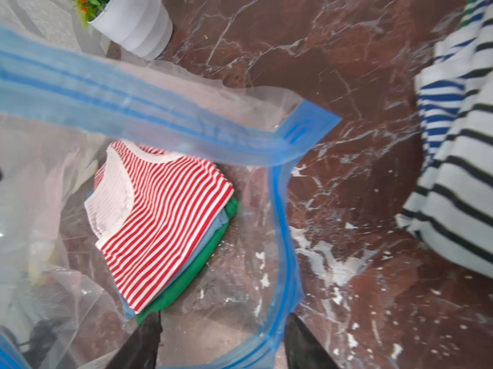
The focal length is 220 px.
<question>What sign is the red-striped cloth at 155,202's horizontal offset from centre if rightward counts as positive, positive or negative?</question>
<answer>negative</answer>
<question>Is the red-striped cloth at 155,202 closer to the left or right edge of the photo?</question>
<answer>left</answer>
